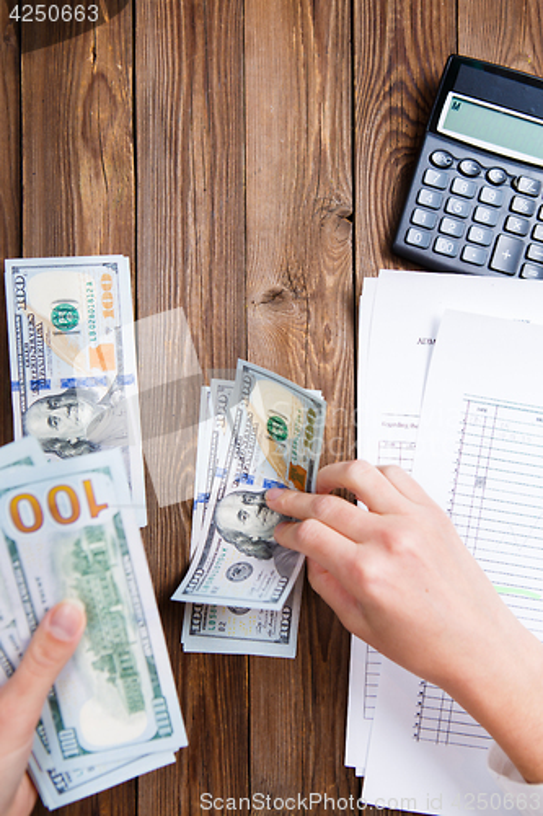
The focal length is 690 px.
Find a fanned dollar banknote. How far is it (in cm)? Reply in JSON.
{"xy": [242, 518], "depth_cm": 39.3}
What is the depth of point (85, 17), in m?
0.41
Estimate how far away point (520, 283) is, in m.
0.41
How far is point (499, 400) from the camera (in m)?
0.41
